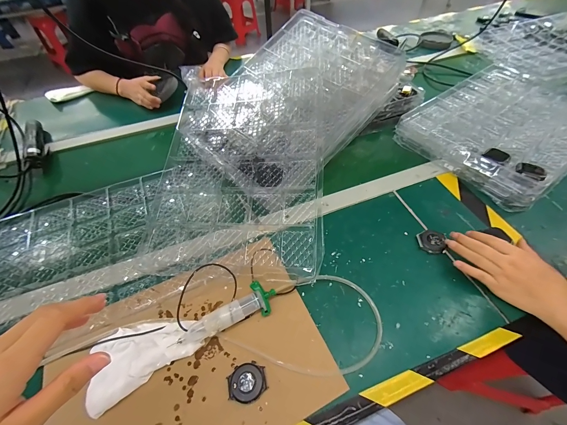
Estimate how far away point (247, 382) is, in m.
0.330
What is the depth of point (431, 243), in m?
0.448
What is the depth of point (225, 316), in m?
0.358
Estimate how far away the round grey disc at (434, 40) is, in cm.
95.3
